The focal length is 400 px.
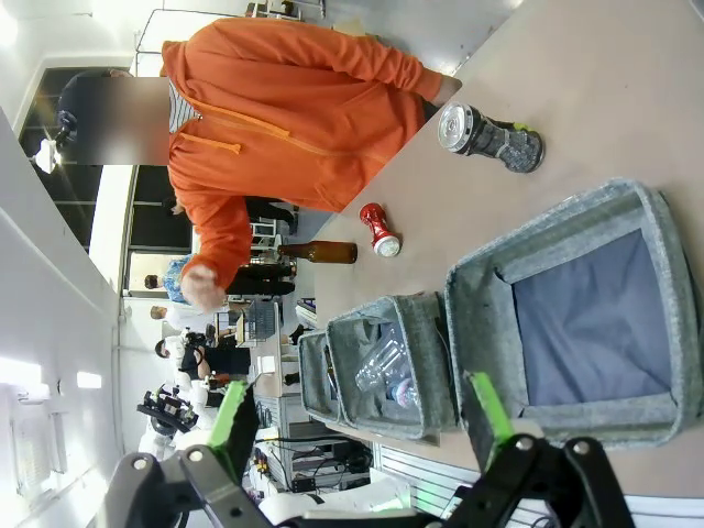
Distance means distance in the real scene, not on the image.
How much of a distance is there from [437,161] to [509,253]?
27.1 centimetres

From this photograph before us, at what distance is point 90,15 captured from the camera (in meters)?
3.530

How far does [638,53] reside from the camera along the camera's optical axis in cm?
29.3

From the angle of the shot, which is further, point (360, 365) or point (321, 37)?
point (360, 365)

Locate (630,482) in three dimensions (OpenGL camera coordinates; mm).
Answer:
(289, -217, -296)

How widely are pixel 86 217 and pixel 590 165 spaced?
6.382 meters

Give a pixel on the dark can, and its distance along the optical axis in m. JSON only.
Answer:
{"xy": [490, 134], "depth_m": 0.408}

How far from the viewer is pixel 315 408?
1.076m

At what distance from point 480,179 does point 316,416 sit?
2.397 ft

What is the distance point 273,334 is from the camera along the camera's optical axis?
242.6 centimetres

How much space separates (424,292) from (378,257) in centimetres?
19.5

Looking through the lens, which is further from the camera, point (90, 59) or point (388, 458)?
point (90, 59)

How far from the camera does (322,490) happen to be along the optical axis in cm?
226.6

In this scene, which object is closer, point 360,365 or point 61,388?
point 360,365

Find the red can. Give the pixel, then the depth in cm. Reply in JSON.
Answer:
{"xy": [380, 230], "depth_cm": 78.1}

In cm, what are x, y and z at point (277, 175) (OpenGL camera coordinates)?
(-17.0, 22.2, -87.6)

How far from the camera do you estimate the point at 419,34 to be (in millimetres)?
2245

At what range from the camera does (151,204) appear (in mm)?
5732

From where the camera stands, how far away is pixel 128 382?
4.909 m
